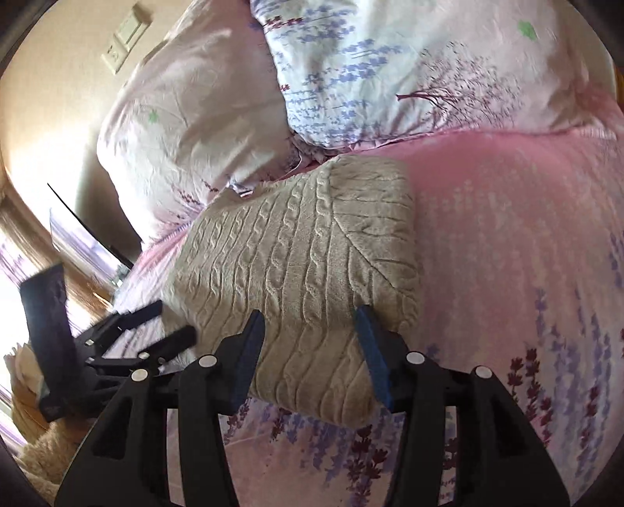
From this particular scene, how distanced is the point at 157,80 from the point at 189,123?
0.10 metres

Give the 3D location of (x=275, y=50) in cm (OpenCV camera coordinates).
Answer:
(-4.2, -23.5, 20.2)

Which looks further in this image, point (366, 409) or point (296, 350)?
point (296, 350)

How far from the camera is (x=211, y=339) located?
0.15 meters

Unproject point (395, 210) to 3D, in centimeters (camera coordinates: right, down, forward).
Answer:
(5.0, -2.6, 13.6)

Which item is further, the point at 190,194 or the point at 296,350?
the point at 190,194

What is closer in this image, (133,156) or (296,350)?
(296,350)

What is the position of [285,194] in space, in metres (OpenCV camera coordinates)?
(-0.022, -0.050, 0.202)

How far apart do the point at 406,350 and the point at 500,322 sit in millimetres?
72

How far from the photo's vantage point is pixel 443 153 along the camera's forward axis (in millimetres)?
211

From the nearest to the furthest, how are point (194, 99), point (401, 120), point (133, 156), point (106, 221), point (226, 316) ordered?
point (226, 316) → point (401, 120) → point (194, 99) → point (133, 156) → point (106, 221)

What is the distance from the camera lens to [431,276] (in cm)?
14.1

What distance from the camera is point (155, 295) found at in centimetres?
35.0

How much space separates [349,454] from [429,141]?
29.4 cm

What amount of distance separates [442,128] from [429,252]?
0.16 m

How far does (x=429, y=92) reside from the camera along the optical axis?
17.6 centimetres

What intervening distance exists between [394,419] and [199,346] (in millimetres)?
138

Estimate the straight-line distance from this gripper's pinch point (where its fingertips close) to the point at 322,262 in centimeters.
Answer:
3.3

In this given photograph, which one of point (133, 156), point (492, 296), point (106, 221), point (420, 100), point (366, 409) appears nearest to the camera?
point (366, 409)

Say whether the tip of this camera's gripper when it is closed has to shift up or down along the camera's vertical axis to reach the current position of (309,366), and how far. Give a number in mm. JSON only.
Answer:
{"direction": "down", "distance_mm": 19}

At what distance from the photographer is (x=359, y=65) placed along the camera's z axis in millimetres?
182

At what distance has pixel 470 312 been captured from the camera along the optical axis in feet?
0.37

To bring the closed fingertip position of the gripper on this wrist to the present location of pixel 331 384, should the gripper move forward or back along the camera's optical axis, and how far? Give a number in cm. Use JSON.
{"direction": "back", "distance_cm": 3.1}

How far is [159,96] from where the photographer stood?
24.6 cm

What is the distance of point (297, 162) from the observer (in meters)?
0.32

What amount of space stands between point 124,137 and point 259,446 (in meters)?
0.48

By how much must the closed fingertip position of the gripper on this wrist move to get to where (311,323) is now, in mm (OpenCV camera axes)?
(-1, 0, -6)
